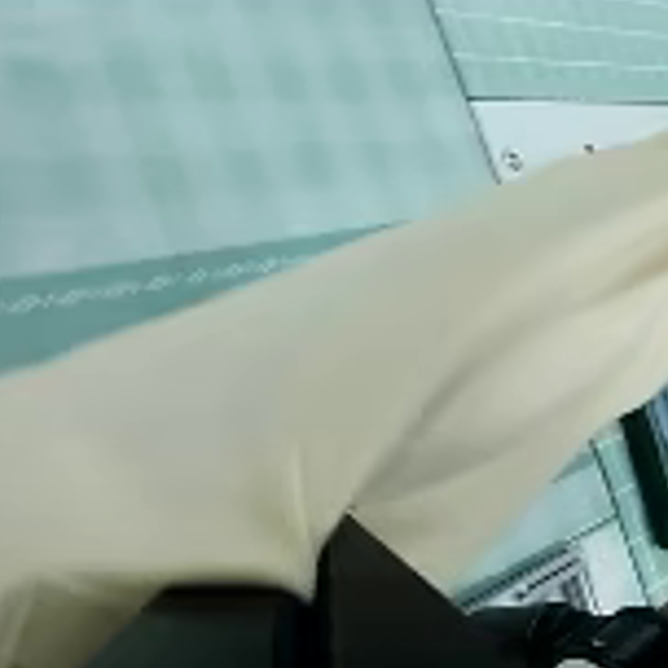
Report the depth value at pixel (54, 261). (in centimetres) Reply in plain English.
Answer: The camera is separated from pixel (54, 261) by 67.6 centimetres.
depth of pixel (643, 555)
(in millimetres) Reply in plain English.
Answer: The range from the camera to pixel (643, 555) is 1009 millimetres.
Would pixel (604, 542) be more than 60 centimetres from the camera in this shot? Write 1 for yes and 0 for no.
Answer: 1
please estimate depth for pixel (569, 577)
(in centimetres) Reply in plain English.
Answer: The estimated depth of pixel (569, 577) from the camera is 91.1 centimetres.
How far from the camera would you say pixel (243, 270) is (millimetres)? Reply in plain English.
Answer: Seen from the camera, pixel (243, 270) lies at a depth of 781 millimetres.
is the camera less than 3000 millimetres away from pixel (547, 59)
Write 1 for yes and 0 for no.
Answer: 1
